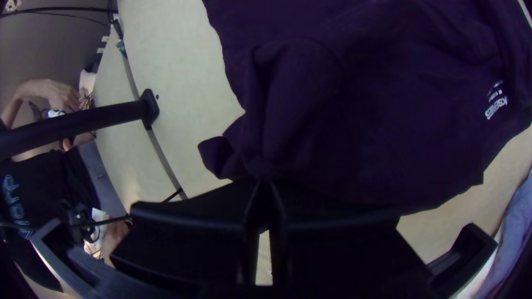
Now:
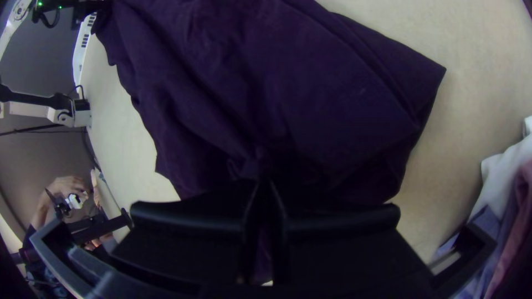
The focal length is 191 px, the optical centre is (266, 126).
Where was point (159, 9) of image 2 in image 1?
out of view
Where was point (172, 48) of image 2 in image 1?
out of view
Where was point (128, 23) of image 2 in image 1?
out of view
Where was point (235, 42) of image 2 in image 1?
out of view
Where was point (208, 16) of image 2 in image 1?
out of view
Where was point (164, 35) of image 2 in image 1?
out of view
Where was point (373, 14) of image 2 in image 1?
out of view
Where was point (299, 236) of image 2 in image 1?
on the gripper
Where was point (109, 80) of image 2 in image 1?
out of view
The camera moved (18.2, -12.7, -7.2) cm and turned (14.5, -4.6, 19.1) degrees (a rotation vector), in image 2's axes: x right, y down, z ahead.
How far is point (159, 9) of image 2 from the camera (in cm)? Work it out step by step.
Match in image 1: out of view, so can't triangulate
Depth by eye ≈ 16.0 cm
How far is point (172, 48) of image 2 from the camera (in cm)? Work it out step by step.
Match in image 1: out of view, so can't triangulate
Depth by eye ≈ 15.0 cm
